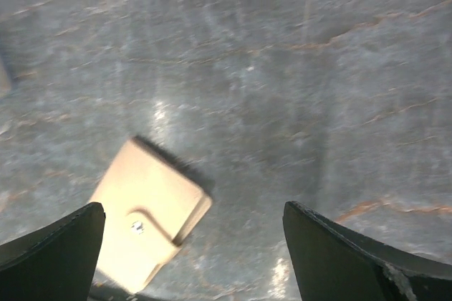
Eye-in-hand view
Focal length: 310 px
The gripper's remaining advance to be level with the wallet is 1.8 inches.
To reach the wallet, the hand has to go left.
